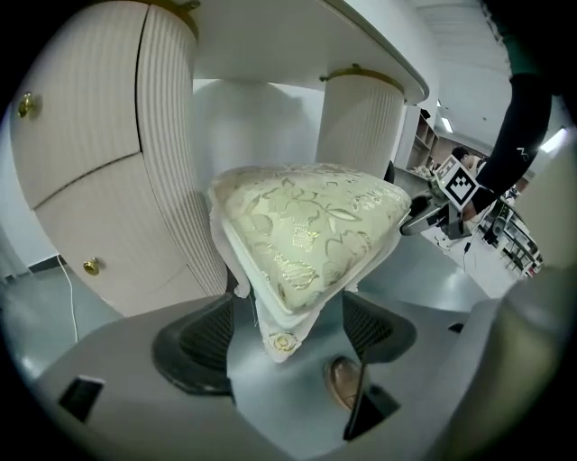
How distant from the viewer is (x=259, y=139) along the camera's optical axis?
0.579m

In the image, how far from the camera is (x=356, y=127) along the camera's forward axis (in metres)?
0.342

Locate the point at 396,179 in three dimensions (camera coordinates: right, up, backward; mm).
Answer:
(1030, 476, -1064)

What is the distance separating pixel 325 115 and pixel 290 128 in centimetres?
26.7

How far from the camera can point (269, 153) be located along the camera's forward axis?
0.643m

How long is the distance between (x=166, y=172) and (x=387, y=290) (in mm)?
793

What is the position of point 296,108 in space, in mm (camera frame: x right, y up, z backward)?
(37, 603, -546)

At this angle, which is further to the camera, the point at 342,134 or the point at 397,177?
the point at 397,177

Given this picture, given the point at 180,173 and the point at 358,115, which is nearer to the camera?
the point at 180,173

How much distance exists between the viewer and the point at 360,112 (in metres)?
0.309

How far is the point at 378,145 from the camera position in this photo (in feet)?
1.146

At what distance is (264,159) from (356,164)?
451 mm

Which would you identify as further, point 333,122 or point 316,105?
point 316,105

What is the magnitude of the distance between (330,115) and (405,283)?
76.8 cm

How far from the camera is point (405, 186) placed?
1001 millimetres

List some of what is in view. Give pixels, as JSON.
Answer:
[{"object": "stool", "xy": [306, 234]}]

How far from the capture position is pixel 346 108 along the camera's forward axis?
1.057ft

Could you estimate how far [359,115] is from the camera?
12.40 inches
